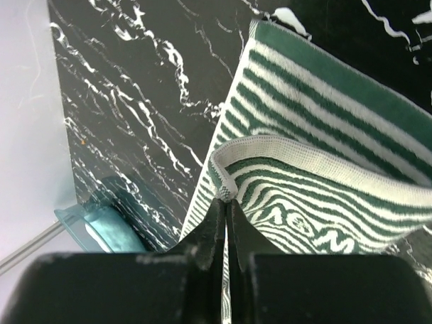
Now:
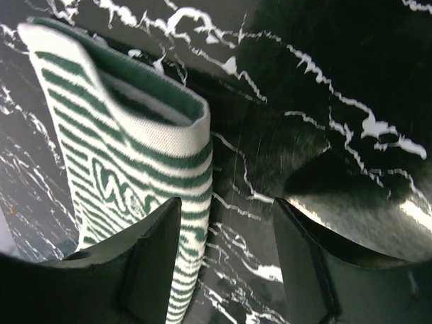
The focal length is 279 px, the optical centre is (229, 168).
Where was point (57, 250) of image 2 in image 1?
[131, 185]
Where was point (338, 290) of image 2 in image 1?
on the gripper
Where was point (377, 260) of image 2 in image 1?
on the gripper
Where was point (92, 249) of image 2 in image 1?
on the gripper
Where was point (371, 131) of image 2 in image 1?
out of view
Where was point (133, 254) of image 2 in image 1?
on the gripper
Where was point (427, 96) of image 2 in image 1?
out of view
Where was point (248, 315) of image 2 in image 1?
hidden
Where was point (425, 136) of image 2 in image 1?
out of view
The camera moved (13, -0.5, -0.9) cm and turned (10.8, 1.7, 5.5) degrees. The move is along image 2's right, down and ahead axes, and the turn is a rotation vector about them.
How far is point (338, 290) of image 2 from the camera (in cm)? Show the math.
Same point in image 1: it moves with the camera, so can't triangulate
Depth by eye ≈ 6.1 cm
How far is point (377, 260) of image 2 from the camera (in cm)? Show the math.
Same point in image 1: it moves with the camera, so can't triangulate
Depth by eye ≈ 6.7 cm
